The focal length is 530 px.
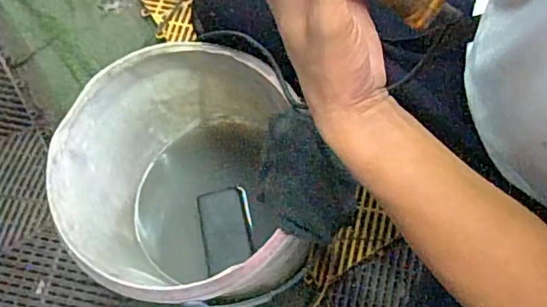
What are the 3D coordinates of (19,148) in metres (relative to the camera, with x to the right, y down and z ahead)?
(-0.441, -0.008, 0.978)

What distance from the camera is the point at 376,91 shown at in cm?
36.9

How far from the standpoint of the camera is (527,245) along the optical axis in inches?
13.12

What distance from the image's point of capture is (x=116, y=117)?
27.89 inches

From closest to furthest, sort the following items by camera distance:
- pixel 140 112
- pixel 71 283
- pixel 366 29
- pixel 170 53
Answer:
pixel 366 29
pixel 170 53
pixel 140 112
pixel 71 283

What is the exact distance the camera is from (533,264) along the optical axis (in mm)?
327

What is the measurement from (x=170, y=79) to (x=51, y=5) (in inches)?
20.55

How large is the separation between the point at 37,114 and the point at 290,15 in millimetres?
793

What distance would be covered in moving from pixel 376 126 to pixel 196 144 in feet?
1.76

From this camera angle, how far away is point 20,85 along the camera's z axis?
3.365 feet

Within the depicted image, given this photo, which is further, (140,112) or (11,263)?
(11,263)

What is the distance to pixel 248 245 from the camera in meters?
0.73

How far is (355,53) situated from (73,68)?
0.83 metres

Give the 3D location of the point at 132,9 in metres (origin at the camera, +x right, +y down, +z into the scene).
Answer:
(-0.273, -0.279, 1.084)

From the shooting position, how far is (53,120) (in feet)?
3.27

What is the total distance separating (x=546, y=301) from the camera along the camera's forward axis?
319 millimetres

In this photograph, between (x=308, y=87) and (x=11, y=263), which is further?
(x=11, y=263)

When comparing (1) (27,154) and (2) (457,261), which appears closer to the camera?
(2) (457,261)

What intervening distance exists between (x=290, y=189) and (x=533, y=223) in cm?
26.9

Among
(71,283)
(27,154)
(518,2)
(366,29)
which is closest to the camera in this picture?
(366,29)

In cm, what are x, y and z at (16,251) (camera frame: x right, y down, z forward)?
(-40.8, 15.7, 88.9)

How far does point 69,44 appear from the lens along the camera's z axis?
1054 millimetres

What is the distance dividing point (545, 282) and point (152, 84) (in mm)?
533
